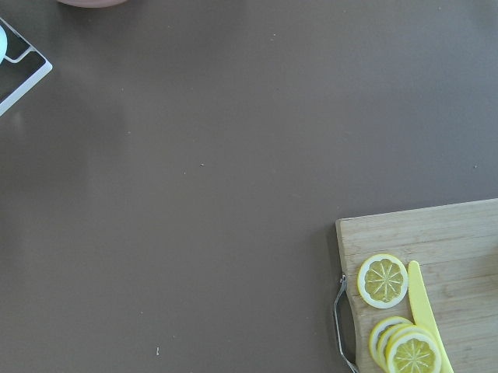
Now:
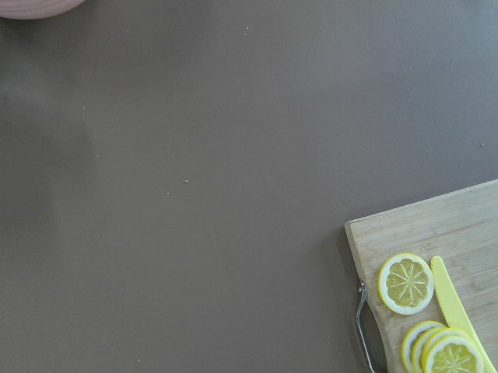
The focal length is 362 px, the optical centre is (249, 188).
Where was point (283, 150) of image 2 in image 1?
[291, 148]
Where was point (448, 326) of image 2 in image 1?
[415, 324]
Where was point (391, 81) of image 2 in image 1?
[399, 99]
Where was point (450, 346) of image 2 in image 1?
[413, 341]
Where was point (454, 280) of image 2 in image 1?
[427, 284]
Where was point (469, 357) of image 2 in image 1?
[429, 353]
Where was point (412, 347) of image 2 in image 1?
[379, 337]
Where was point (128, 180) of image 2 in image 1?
[152, 157]
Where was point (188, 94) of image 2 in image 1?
[214, 89]
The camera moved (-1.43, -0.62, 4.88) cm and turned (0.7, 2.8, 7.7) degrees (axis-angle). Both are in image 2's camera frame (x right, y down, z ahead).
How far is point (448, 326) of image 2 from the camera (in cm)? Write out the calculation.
Match in image 1: (415, 324)
Lens distortion: small
Without the rotation = (415, 324) rotated by (-0.7, -2.8, -7.7) degrees = (411, 304)
Parallax in x = 411 - 448 = -37 px
Pixels from centre = 411 - 249 = 162 px
Depth = (focal length * move right - pixels from centre * move ahead) / parallax = (362 * (-1.43) - 162 * 4.88) / (-37) = (-517.66 - 790.56) / (-37) = -1308.22 / (-37) = 35.4 cm
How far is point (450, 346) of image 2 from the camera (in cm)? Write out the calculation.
Match in image 1: (413, 341)
Lens distortion: small
Without the rotation = (413, 341) rotated by (-0.7, -2.8, -7.7) degrees = (412, 321)
Parallax in x = 412 - 450 = -38 px
Pixels from centre = 412 - 249 = 163 px
Depth = (focal length * move right - pixels from centre * move ahead) / parallax = (362 * (-1.43) - 163 * 4.88) / (-38) = (-517.66 - 795.44) / (-38) = -1313.1 / (-38) = 34.6 cm
